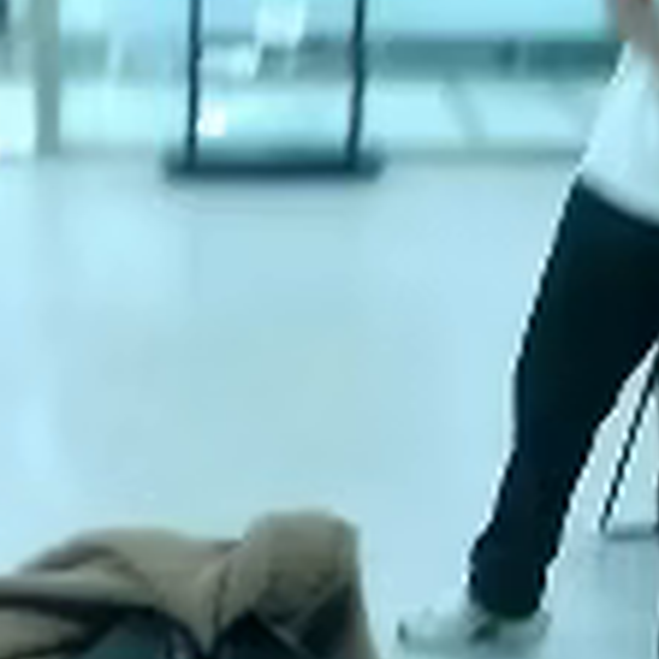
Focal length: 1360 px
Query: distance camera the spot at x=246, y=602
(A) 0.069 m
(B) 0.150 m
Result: B
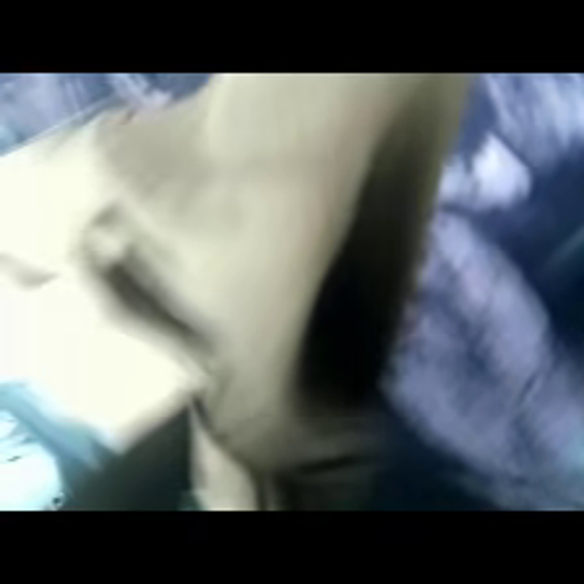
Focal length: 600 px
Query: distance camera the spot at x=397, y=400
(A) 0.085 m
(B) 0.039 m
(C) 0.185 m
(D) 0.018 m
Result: C
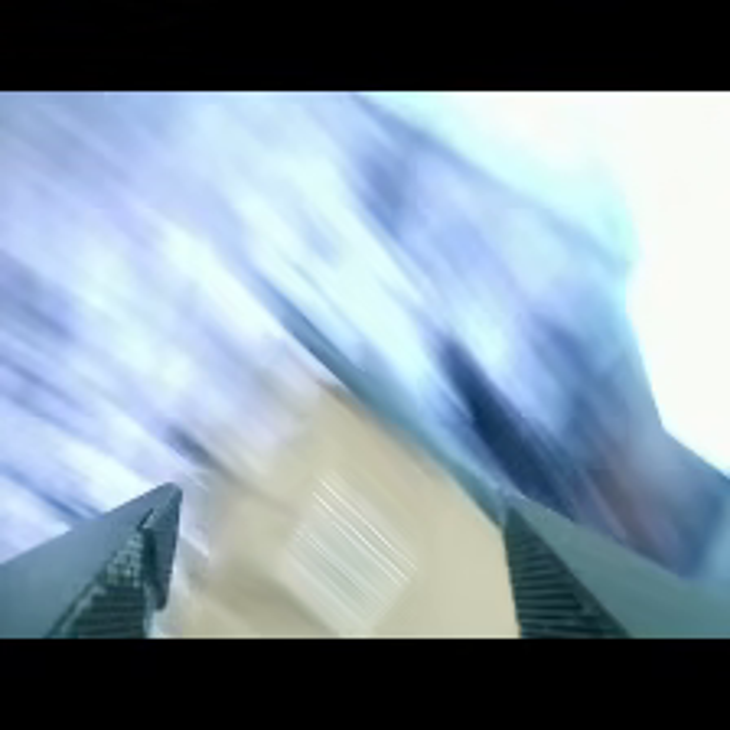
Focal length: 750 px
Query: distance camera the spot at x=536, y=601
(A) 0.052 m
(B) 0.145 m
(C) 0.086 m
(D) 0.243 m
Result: B
